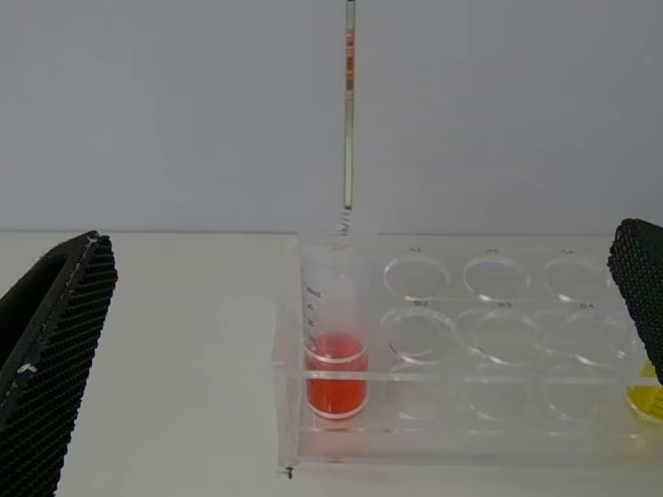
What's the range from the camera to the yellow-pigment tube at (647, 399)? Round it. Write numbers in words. eleven inches
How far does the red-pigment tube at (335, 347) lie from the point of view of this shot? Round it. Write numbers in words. eleven inches
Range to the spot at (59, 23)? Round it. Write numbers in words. fourteen inches
